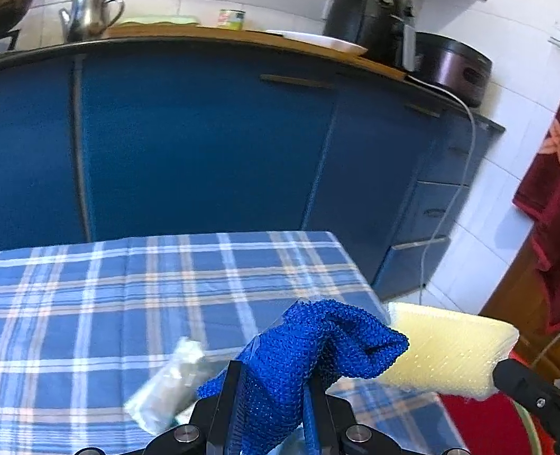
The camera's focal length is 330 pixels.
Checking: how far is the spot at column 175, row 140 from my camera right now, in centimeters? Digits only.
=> 50.6
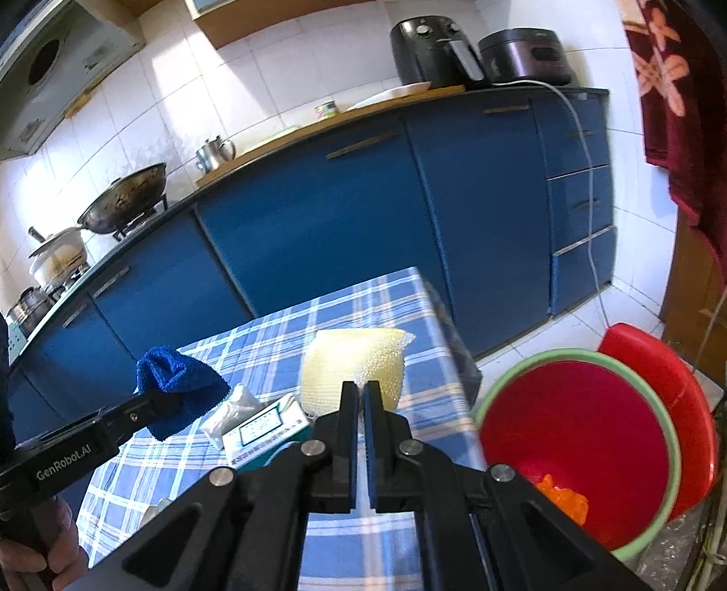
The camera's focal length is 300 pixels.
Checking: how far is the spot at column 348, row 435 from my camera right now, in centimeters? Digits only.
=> 8.5
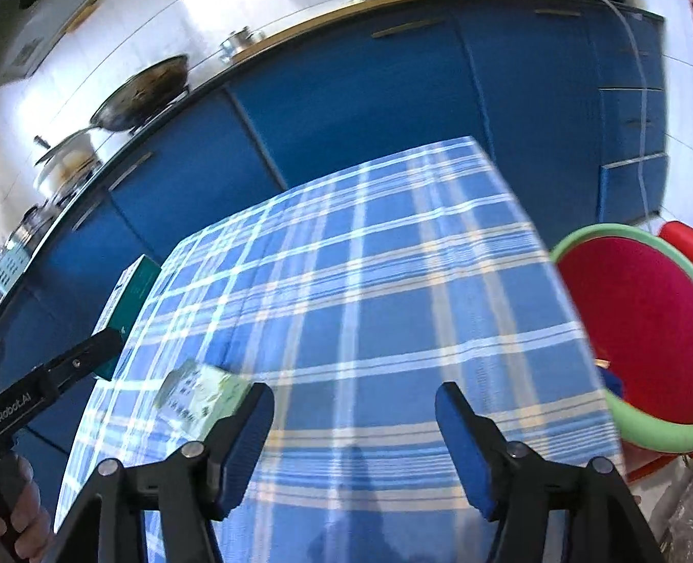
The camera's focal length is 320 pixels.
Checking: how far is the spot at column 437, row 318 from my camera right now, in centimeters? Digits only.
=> 20.0
